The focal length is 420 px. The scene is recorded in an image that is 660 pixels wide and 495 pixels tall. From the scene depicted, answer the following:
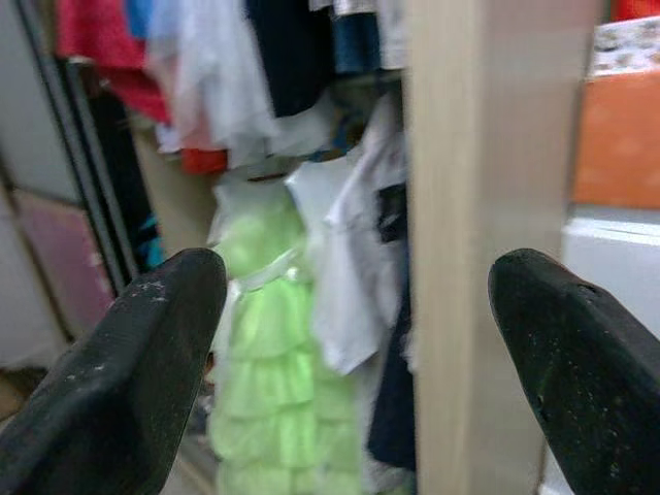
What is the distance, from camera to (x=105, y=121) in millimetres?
842

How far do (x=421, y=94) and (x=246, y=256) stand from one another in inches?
20.20

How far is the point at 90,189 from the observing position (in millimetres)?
863

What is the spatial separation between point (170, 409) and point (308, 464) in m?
0.74

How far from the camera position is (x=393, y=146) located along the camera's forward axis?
1.706ft

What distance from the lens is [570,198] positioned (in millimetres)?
458

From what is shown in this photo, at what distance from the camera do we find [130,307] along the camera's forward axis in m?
0.07

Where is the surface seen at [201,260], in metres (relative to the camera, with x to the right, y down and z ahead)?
(-0.027, 0.003, 0.086)

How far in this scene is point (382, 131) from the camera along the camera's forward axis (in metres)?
0.51

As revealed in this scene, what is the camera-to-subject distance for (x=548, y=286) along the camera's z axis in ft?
0.25

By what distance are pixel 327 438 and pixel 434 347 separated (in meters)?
0.47

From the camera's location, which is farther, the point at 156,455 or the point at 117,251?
the point at 117,251

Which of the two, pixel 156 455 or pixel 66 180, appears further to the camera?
pixel 66 180

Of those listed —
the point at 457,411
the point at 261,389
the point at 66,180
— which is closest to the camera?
the point at 457,411

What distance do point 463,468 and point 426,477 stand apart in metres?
0.04

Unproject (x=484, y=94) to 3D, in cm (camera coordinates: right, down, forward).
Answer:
(8.9, -9.0, 24.4)

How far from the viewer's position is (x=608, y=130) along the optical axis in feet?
1.36

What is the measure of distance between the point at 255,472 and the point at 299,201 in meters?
0.49

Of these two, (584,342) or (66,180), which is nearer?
(584,342)

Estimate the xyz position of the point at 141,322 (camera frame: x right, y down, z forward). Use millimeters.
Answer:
(-29, 11, 63)

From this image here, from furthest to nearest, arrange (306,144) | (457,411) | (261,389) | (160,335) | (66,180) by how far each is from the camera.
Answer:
(66,180) → (261,389) → (306,144) → (457,411) → (160,335)

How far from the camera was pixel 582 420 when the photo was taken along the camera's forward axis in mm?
68

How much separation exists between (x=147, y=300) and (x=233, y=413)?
0.75 metres
